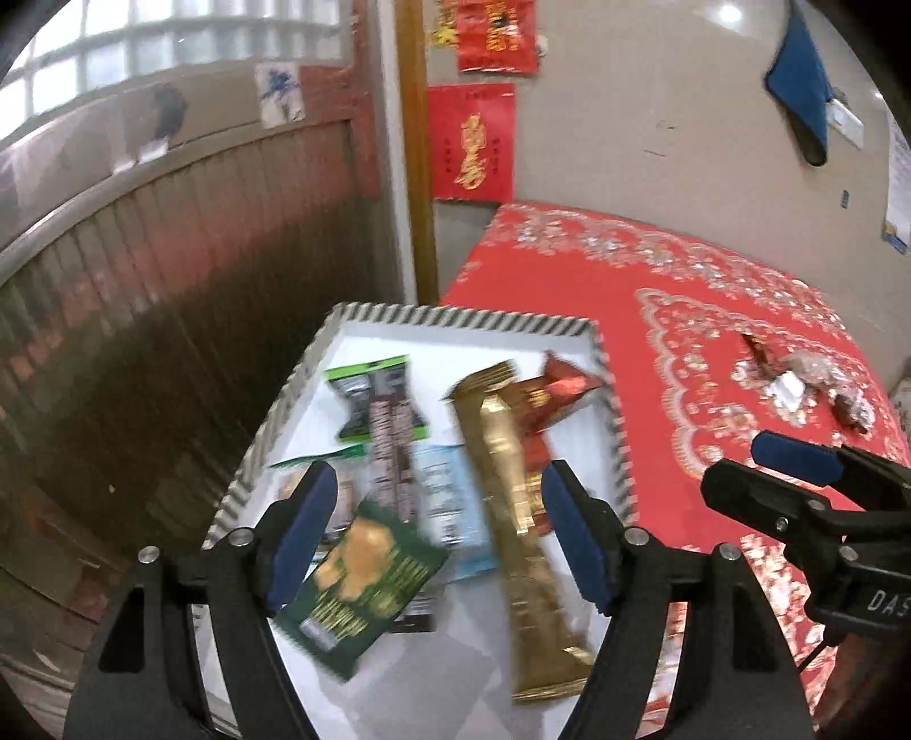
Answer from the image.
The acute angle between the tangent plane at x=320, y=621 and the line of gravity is 69 deg.
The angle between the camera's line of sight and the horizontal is 44 deg.
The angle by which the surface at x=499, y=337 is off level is 81 deg.
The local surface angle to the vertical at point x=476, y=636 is 90 deg.
